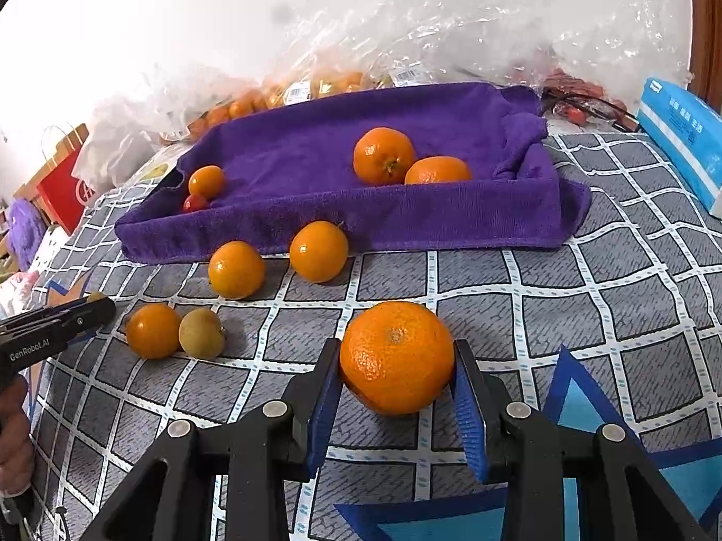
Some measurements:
If this picture were projected onto a translucent screen, which side would the small orange fruit @ (x=206, y=182) be on for someone watching from behind it: right or left?
Right.
The arm must reach the large orange mandarin @ (x=398, y=355), starting from the small orange fruit @ (x=206, y=182); which direction across the image is that, left or right?
Right.
